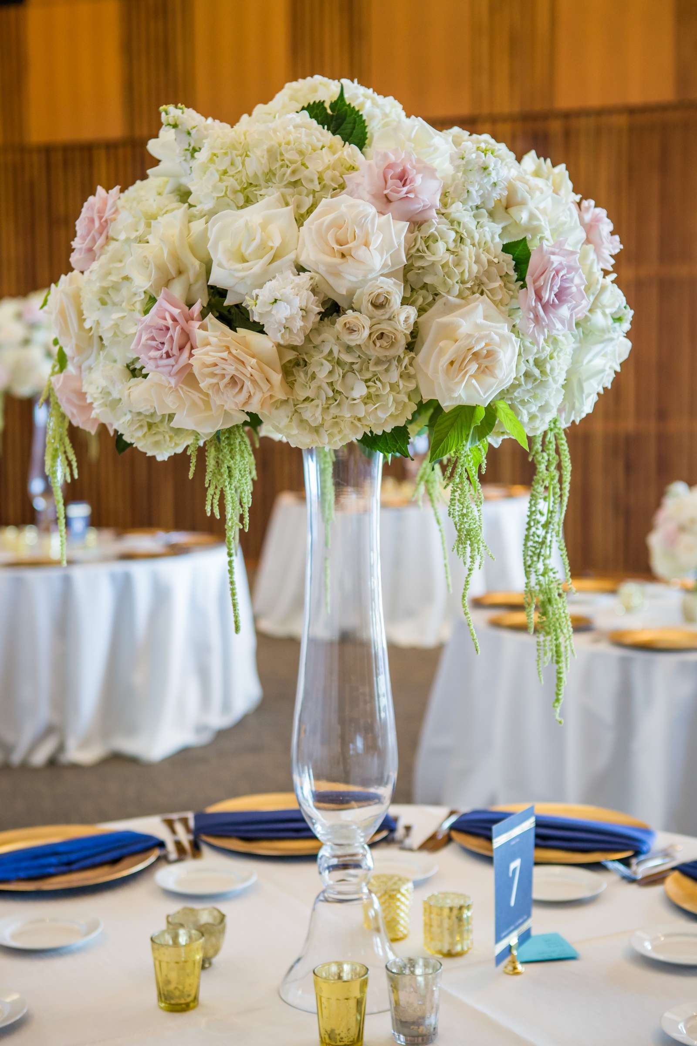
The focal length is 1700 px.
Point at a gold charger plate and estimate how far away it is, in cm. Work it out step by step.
Pixel: (557, 813)
Edge pixels: (451, 834), (647, 827)
Size in the image = sqrt((647 - 451)^2 + (834 - 827)^2) = 196 px
Actual size ≈ 28.6 cm
Depth = focal length * actual size / size in the image = 1700 * 28.6 / 196 = 248.1 cm
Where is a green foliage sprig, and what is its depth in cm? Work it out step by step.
Pixel: (543, 555)
Edge pixels: (549, 425), (560, 722)
Size in the image = sqrt((560 - 549)^2 + (722 - 425)^2) = 297 px
Actual size ≈ 35.6 cm
Depth = focal length * actual size / size in the image = 1700 * 35.6 / 297 = 203.8 cm
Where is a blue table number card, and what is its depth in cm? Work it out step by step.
Pixel: (512, 880)
Edge pixels: (502, 961), (520, 811)
Size in the image = sqrt((520 - 502)^2 + (961 - 811)^2) = 151 px
Actual size ≈ 18.2 cm
Depth = focal length * actual size / size in the image = 1700 * 18.2 / 151 = 204.9 cm
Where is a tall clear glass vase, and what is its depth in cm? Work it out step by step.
Pixel: (343, 715)
Edge pixels: (343, 448), (368, 1008)
Size in the image = sqrt((368 - 343)^2 + (1008 - 448)^2) = 561 px
Actual size ≈ 66.7 cm
Depth = focal length * actual size / size in the image = 1700 * 66.7 / 561 = 202.1 cm
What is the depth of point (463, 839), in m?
2.49
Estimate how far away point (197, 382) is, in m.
1.92
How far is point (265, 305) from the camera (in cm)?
186.0
